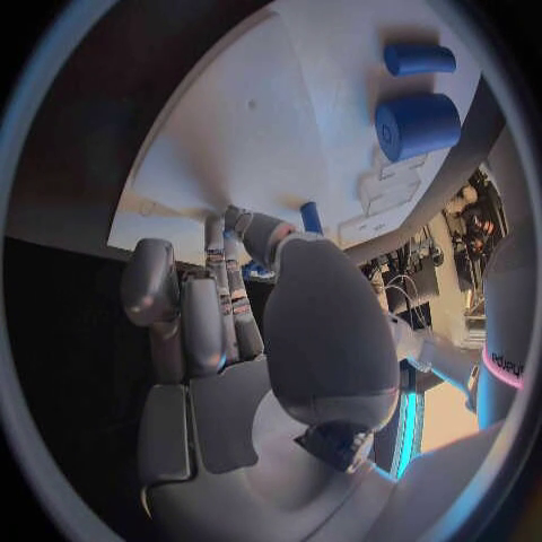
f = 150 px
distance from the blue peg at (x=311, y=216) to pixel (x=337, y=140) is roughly 5.9cm
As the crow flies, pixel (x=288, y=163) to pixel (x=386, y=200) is 12.4cm.
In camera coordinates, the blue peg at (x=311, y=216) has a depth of 13.4cm.
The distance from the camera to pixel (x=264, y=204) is 14.2cm.
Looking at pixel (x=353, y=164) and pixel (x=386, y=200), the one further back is pixel (x=386, y=200).
